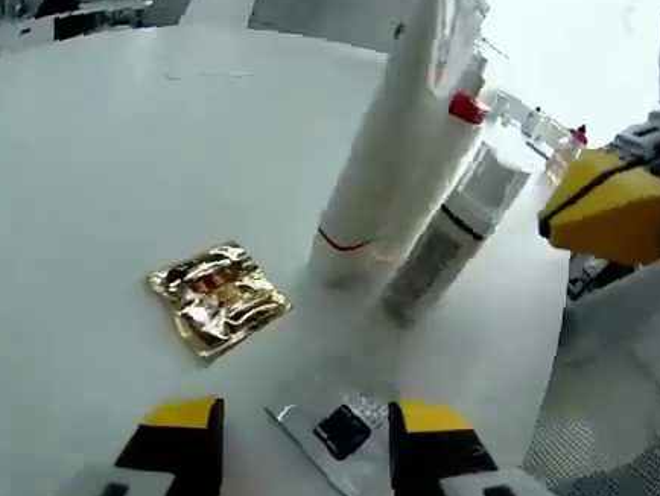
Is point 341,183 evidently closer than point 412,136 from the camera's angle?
No

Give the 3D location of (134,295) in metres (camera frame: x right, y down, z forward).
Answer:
(-0.107, 0.026, 0.151)

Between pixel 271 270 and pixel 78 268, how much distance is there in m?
0.12

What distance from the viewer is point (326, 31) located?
2.65 meters

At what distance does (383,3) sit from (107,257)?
307.4 cm

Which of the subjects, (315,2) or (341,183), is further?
(315,2)

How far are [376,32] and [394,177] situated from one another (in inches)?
116.66

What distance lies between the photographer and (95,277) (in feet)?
0.49

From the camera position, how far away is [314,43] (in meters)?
1.03

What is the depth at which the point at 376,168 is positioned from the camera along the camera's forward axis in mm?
146

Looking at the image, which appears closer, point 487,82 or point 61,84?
point 487,82

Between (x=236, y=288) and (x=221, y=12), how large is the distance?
3.06 metres

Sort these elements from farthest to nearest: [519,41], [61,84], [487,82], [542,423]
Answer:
[519,41], [61,84], [542,423], [487,82]

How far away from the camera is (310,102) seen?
457mm

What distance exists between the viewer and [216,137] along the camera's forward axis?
29.6 cm

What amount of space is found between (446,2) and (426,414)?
14.9 cm

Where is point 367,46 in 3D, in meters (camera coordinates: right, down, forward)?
(0.367, -1.835, 2.499)

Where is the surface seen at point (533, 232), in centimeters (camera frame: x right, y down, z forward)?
(29.1, -2.5, 39.3)

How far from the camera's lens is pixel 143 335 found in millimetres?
139

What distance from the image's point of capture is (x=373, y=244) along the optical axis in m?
0.20

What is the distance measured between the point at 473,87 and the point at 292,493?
223 mm

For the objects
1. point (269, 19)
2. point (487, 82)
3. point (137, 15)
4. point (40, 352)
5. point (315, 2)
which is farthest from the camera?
point (269, 19)

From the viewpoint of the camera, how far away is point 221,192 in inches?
9.29
